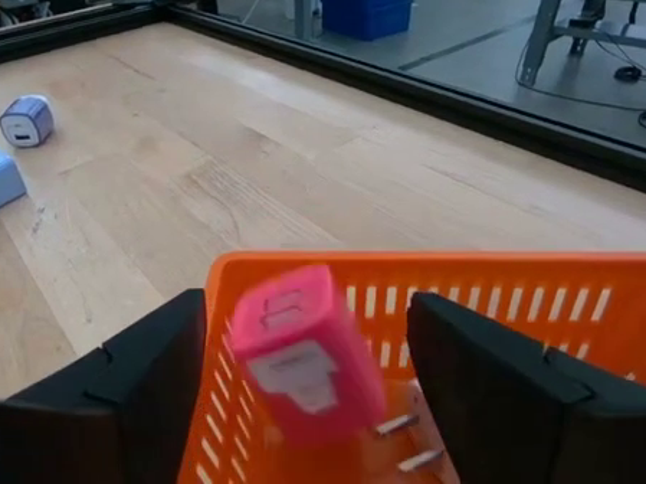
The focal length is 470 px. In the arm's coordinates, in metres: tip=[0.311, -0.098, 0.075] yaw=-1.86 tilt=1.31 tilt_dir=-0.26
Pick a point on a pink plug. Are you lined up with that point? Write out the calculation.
Pink plug: at (304, 343)
Going straight down, the gripper lands at: (310, 362)
Error right in the picture ~ -0.001 m
Error up in the picture ~ 0.003 m
Picture right, in the arm's axes = (cos(yaw), sin(yaw)) = (cos(-1.86), sin(-1.86)) = (-0.285, -0.958)
Picture up, in the arm's axes = (-sin(yaw), cos(yaw)) = (0.958, -0.285)
Move = error right * picture right + error up * picture up = -0.001 * (-0.285, -0.958) + 0.003 * (0.958, -0.285) = (0.003, 0.000) m
Target = tip + move = (0.311, -0.098) + (0.003, 0.000) = (0.314, -0.098) m
Distance to move = sqrt(0.003**2 + 0.000**2) = 0.003 m
Lined up (within 0.02 m)? 0.003 < 0.02, so yes
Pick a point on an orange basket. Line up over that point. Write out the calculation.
Orange basket: at (603, 324)
Going straight down, the gripper lands at: (310, 362)
Error right in the picture ~ 0.103 m
Error up in the picture ~ 0.033 m
Picture right, in the arm's axes = (cos(yaw), sin(yaw)) = (cos(-1.86), sin(-1.86)) = (-0.285, -0.958)
Picture up, in the arm's axes = (-sin(yaw), cos(yaw)) = (0.958, -0.285)
Move = error right * picture right + error up * picture up = 0.103 * (-0.285, -0.958) + 0.033 * (0.958, -0.285) = (0.002, -0.108) m
Target = tip + move = (0.311, -0.098) + (0.002, -0.108) = (0.313, -0.206) m
Distance to move = sqrt(0.002**2 + (-0.108)**2) = 0.108 m
Lined up before the move (within 0.02 m)? 0.108 >= 0.02, so no
